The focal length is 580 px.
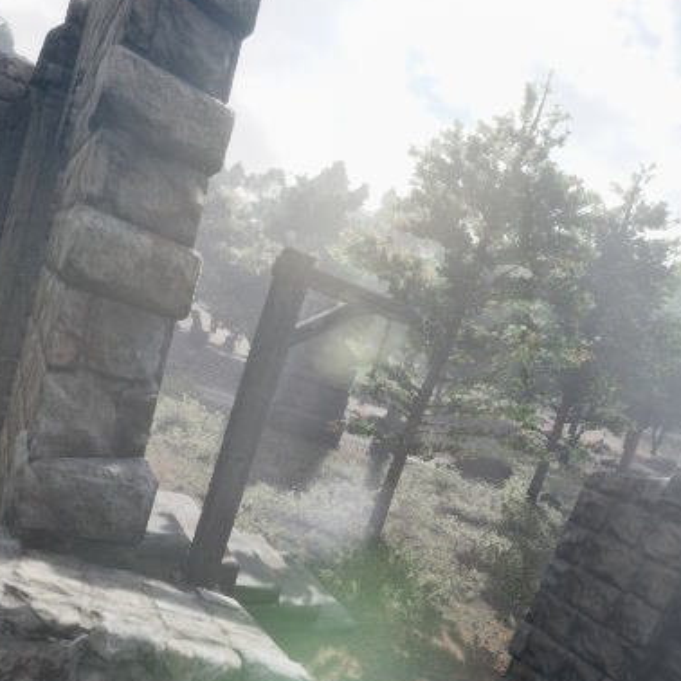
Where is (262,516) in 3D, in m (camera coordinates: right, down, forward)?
(-1.60, 3.64, 11.42)

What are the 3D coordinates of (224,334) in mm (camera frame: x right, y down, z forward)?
(-10036, -198, 50750)

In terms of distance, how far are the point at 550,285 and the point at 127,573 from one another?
10.7 m

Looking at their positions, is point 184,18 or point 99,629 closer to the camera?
point 99,629

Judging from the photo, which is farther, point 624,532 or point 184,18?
point 624,532

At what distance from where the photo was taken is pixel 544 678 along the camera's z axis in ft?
19.7

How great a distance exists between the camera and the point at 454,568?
11.9 m

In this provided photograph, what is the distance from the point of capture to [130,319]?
371cm

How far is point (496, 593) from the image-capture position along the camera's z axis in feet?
37.5

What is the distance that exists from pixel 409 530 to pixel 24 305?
10.00 meters

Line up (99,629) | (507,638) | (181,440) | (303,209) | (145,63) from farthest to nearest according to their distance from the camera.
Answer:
1. (303,209)
2. (181,440)
3. (507,638)
4. (145,63)
5. (99,629)

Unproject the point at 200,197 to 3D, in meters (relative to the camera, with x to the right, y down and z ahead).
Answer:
(-0.92, -0.92, 4.02)

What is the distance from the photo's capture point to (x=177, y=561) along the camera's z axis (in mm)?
6647

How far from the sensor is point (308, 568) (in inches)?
387

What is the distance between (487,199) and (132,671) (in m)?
11.0

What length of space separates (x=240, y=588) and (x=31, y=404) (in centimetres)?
446

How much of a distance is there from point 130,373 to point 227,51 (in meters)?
2.22

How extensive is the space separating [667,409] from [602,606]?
156 ft

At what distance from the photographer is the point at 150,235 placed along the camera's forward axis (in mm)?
3642

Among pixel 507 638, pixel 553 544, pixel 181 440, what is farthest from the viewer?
pixel 553 544

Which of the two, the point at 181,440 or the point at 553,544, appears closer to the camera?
the point at 181,440

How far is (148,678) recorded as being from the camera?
2.14 meters

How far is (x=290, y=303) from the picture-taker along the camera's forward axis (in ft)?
18.8
